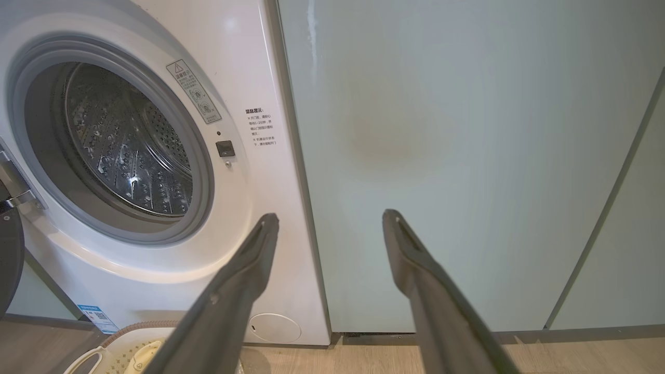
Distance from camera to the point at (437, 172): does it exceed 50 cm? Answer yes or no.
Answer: No
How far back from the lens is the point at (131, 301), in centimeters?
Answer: 52.1
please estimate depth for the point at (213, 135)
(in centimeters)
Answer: 33.9
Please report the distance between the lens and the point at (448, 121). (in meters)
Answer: 0.295
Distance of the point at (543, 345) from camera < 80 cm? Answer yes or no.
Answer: Yes
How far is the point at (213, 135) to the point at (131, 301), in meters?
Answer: 0.444
